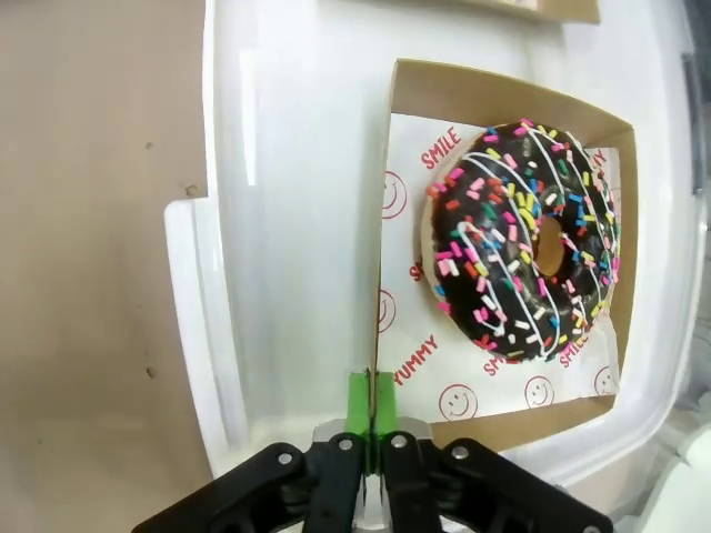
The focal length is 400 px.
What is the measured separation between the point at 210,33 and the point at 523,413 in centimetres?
21.2

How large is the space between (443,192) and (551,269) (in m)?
0.055

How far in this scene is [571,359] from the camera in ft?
0.564

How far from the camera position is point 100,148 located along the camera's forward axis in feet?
0.445

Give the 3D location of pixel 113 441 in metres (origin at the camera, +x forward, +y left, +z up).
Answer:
(0.161, 0.120, -0.083)

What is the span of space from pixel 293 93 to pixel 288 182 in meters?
0.036

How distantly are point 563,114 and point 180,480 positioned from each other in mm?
248

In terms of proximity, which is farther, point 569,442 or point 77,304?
point 569,442

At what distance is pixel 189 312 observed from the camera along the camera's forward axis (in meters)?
0.133

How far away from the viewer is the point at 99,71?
0.128 m

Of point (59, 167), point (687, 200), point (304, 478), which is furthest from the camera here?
point (687, 200)

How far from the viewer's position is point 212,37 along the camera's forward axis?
0.128 metres

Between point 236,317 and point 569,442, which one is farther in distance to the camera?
point 569,442

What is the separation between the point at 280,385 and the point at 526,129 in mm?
143

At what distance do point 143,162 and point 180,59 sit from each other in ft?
0.147

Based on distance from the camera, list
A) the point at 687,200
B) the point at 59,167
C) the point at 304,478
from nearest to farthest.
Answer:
the point at 304,478 < the point at 59,167 < the point at 687,200

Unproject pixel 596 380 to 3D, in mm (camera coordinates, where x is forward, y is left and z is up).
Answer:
(171, -120, -53)

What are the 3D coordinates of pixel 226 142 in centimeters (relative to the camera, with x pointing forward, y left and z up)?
(14.0, 4.9, 5.0)

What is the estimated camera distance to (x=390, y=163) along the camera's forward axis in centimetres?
15.4

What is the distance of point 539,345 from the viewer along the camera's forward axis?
13.9 cm

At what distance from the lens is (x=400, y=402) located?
16.3cm

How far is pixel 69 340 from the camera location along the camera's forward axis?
0.148 metres

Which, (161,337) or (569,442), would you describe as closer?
(161,337)
